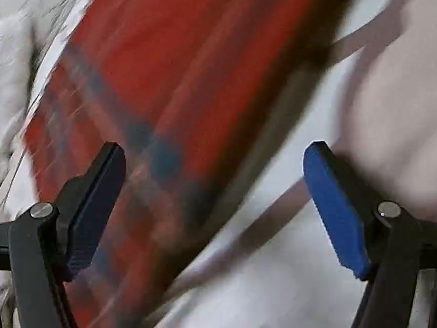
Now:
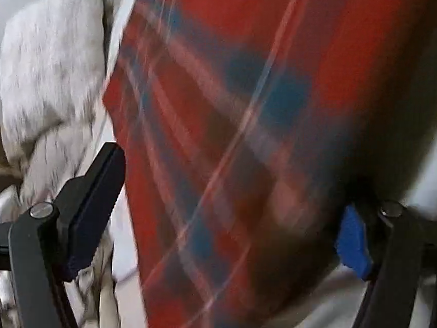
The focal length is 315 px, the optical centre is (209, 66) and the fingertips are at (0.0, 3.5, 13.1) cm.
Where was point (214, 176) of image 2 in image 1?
[113, 211]
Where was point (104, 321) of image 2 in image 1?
out of view
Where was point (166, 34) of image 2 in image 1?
[86, 92]
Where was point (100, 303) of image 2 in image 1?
[13, 318]
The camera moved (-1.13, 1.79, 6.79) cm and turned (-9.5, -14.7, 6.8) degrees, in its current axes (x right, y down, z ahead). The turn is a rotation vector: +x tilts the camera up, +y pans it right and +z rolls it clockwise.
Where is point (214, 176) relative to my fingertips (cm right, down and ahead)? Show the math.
In image 1: (113, 211)
Lens distortion: too large to triangulate
Estimated depth ≈ 15.3 cm
Right of the camera ≈ 0.2 cm
Down from the camera ≈ 5.6 cm
Offset = (right, down, depth) − fingertips = (0.2, 5.6, 15.3) − (0.0, 3.5, 13.1) = (0.2, 2.1, 2.2) cm
Between the fingers? no
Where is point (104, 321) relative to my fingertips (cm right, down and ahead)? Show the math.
In image 1: out of view, so can't triangulate
Estimated depth ≈ 22.4 cm
Right of the camera ≈ -10.5 cm
Down from the camera ≈ 25.5 cm
Offset = (right, down, depth) − fingertips = (-10.5, 25.5, 22.4) − (0.0, 3.5, 13.1) = (-10.5, 22.0, 9.3) cm
Between the fingers? no
